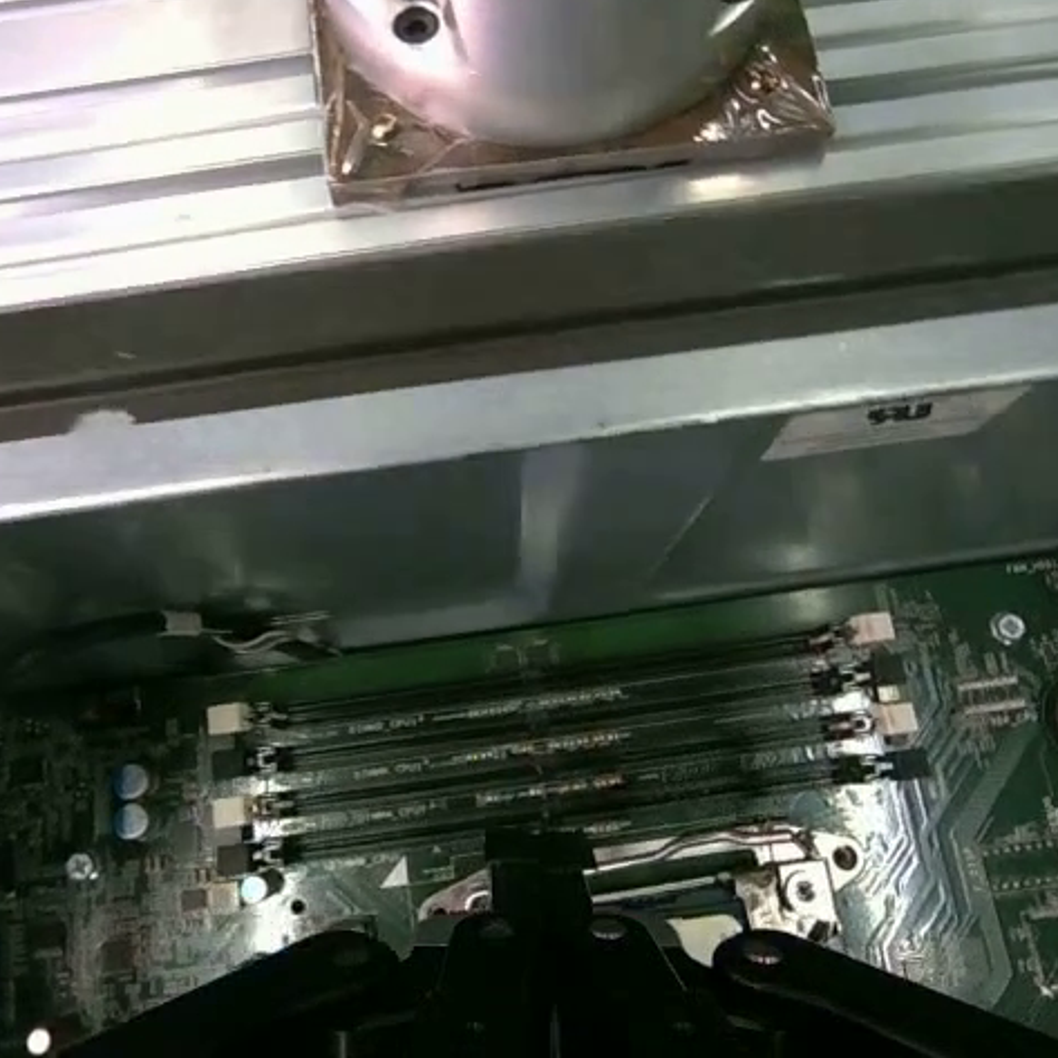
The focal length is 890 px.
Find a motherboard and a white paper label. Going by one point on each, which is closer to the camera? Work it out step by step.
Motherboard: pixel (960, 743), depth: about 21.3 cm
White paper label: pixel (846, 432), depth: about 11.8 cm
Comparison: 11.8 < 21.3
Closer to the camera: white paper label
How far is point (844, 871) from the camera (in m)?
0.205
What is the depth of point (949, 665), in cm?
21.7
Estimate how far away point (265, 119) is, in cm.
28.7
